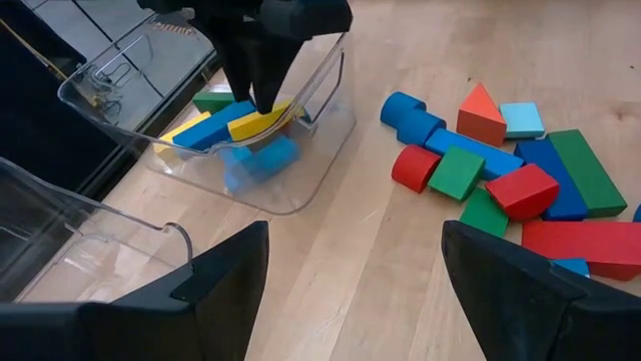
1. A tight bounding box around the green block at (606, 204) must grow to also include the green cube at (484, 216). Which side edge has to be pushed outward, the left or right one?
[1] right
[2] left
2
2. Is the red block at (524, 191) closer to the image's left edge than to its right edge?
[1] yes
[2] no
2
3. To give the green block at (606, 204) more sideways clearance from the green cube at (484, 216), which way should the green block at (606, 204) be slid in the image, left or right?
[1] left
[2] right
2
